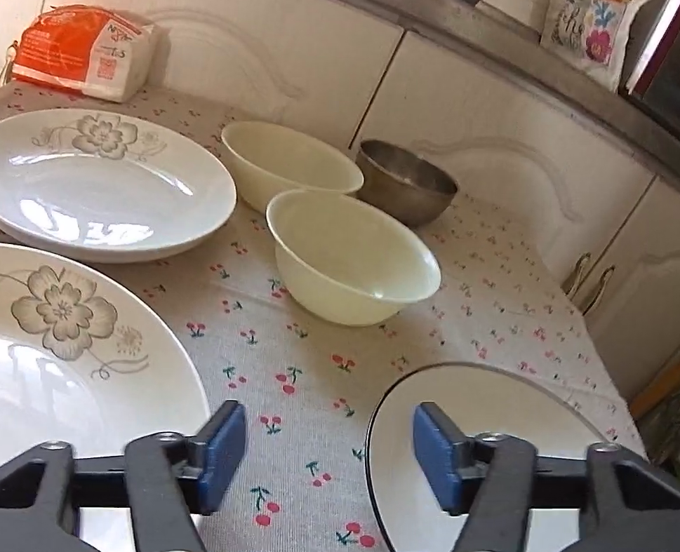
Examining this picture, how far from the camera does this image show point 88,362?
0.639ft

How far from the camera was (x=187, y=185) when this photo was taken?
13.04 inches

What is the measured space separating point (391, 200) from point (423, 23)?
0.187 meters

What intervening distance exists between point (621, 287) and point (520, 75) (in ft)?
1.142

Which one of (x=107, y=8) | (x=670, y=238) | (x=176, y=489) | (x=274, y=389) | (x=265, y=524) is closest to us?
(x=176, y=489)

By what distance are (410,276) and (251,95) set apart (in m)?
0.277

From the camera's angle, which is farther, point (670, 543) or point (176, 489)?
point (176, 489)

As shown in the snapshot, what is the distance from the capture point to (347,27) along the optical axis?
1.502 feet

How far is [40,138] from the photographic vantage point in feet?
0.987

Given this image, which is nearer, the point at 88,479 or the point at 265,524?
the point at 88,479

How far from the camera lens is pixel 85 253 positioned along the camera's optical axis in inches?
8.72

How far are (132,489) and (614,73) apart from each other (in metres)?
0.805

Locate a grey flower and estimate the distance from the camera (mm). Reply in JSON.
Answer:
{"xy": [64, 313], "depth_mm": 201}

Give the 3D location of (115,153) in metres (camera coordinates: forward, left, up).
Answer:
(0.335, 0.154, 0.085)

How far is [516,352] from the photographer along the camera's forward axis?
34.2cm

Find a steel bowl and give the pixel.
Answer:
[408,179]

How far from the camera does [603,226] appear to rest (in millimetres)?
604

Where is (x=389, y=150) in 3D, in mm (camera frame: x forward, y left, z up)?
(469, -44, 114)

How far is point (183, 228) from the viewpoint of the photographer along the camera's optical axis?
0.972 ft
